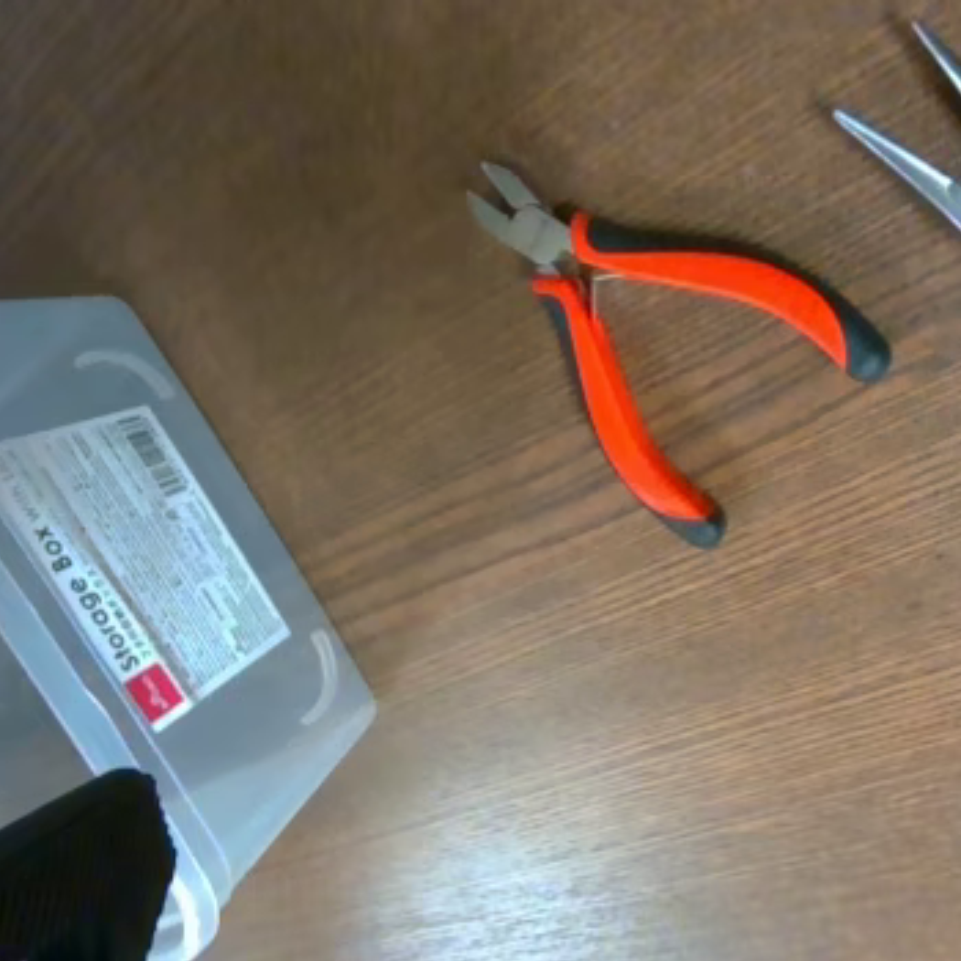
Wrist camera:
**Are the fingertips left or right of the container at pixel (23, 616) from this viewpoint?**
right

**In this wrist camera shot, should the white label be moved to the right or to the left to line up with the gripper?**
right

**Would a 8 in forward shift leave the gripper's fingertips short of the white label? Yes or no?**
no

